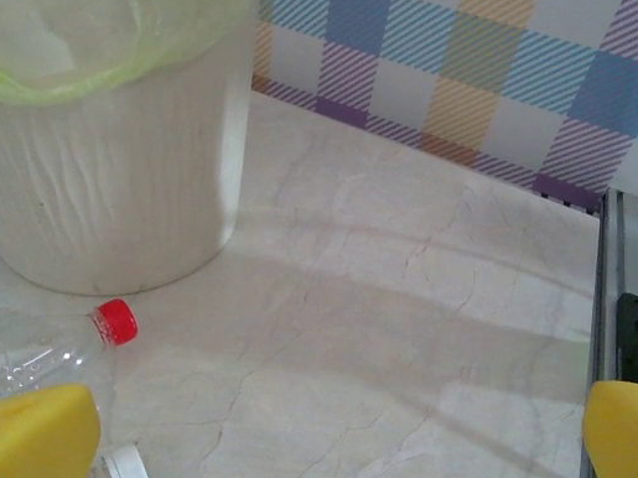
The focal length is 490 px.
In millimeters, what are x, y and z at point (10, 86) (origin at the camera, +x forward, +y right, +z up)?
(255, -161, 80)

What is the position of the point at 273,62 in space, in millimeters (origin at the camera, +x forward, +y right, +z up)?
(763, -72, 279)

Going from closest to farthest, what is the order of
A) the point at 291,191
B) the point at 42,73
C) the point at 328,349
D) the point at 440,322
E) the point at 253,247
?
the point at 42,73 → the point at 328,349 → the point at 440,322 → the point at 253,247 → the point at 291,191

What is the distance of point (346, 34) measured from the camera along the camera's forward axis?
0.682 m

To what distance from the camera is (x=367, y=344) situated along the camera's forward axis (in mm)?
404

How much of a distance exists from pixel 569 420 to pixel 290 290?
0.248 meters

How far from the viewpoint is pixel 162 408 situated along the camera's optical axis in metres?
0.345

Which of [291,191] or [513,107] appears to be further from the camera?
[513,107]

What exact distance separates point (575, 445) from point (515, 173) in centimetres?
42.0

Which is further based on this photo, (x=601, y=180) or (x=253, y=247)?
(x=601, y=180)

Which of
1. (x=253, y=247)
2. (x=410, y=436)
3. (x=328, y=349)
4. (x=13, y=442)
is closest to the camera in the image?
(x=13, y=442)

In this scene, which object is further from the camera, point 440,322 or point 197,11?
point 440,322

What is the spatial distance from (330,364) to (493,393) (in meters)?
0.132

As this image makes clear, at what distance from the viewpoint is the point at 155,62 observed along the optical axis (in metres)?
0.273

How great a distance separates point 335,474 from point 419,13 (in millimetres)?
555

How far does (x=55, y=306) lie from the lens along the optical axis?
0.396 metres

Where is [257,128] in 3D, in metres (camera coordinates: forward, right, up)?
(0.638, -0.081, 0.146)

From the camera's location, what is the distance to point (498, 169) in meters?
0.691

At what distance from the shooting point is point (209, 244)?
0.435m

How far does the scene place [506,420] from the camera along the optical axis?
0.367m

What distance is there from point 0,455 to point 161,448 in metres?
0.283

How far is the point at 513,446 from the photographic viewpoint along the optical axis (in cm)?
35.2

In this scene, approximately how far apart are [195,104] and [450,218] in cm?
32.9
